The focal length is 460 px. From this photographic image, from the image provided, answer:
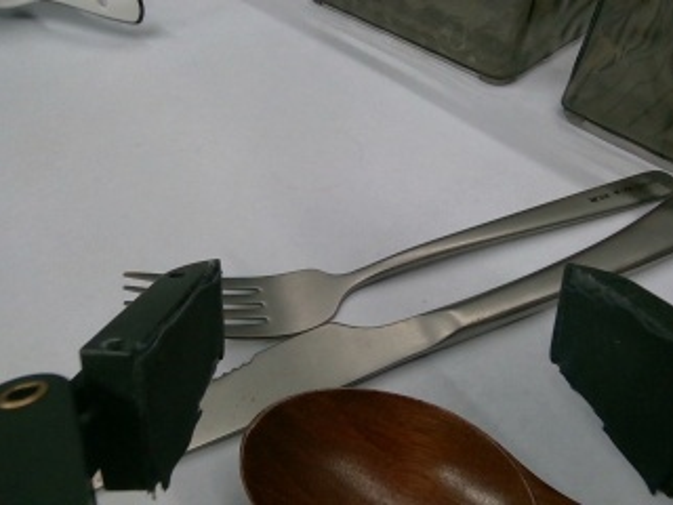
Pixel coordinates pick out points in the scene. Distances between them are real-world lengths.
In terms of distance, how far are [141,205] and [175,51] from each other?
12.5cm

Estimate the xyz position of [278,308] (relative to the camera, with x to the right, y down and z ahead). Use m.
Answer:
(-0.018, 0.017, 0.144)

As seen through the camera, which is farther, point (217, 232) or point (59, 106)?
point (59, 106)

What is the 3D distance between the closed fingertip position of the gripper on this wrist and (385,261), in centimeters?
4.0

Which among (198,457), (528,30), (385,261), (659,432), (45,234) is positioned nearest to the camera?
(659,432)

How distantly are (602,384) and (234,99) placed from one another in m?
0.20

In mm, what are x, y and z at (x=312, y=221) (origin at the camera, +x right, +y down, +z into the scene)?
(-9, -11, 168)

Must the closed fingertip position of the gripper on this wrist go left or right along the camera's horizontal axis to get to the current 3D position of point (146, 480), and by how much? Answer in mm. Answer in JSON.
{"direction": "left", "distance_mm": 38}

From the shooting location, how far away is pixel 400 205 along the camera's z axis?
0.17 metres

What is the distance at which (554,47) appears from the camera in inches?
8.76

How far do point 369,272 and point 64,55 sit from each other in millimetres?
237

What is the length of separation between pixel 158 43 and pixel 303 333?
0.22 metres

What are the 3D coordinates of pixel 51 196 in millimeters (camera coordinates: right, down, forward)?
(-117, -23, 188)

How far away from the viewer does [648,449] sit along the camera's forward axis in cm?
6.9

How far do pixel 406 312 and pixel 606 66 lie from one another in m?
0.12

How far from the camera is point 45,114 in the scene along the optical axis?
0.23 metres

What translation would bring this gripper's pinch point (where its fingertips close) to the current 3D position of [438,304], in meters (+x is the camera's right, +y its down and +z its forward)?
(0.021, 0.009, 0.029)

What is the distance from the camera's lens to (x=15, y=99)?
0.24 m

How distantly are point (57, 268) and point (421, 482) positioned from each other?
0.461 ft

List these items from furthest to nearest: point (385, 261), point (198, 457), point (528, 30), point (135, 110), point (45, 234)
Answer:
point (135, 110) → point (528, 30) → point (45, 234) → point (385, 261) → point (198, 457)

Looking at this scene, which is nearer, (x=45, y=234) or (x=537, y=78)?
(x=45, y=234)

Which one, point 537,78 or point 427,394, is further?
point 537,78

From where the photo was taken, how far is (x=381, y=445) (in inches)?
4.39

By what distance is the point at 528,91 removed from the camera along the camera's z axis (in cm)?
21.1

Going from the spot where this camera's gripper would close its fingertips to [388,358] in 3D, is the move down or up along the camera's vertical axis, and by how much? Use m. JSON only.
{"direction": "down", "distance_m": 0.024}

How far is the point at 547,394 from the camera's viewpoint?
121 millimetres

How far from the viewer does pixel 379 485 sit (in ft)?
0.35
